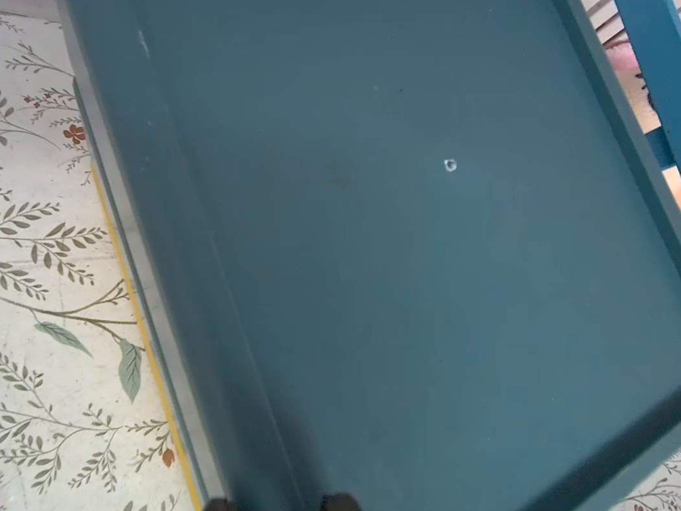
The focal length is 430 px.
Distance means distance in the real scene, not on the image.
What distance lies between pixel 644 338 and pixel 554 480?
0.199 ft

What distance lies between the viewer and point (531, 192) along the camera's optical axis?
0.152 metres

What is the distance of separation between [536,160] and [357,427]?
107 millimetres

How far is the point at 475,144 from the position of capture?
14.8 centimetres

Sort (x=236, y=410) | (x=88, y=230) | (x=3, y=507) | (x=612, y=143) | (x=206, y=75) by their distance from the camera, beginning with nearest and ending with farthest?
(x=236, y=410), (x=206, y=75), (x=612, y=143), (x=3, y=507), (x=88, y=230)

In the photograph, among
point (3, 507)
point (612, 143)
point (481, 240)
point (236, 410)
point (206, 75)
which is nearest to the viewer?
point (236, 410)

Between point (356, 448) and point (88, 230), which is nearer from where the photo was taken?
point (356, 448)

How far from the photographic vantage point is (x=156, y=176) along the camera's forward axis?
0.309 ft

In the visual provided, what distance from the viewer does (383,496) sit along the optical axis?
0.103 m

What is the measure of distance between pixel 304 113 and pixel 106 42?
5.2 centimetres

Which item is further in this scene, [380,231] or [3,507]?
[3,507]

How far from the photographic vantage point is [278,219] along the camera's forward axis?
0.111 metres

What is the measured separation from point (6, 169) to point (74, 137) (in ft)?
0.163

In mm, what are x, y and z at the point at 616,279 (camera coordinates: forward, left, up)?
(158, -92, -8)

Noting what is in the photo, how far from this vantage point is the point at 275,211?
0.111 m

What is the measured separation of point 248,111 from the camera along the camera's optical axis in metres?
0.115

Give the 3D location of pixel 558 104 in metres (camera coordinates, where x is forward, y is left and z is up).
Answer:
(0.170, -0.078, 0.051)

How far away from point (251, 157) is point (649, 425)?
5.69 inches

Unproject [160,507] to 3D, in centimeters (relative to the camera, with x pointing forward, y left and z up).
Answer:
(26.6, 11.8, -15.5)

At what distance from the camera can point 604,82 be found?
17.7 cm

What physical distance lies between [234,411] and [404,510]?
4.8cm

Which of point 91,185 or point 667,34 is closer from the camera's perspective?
point 667,34

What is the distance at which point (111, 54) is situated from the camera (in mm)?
98
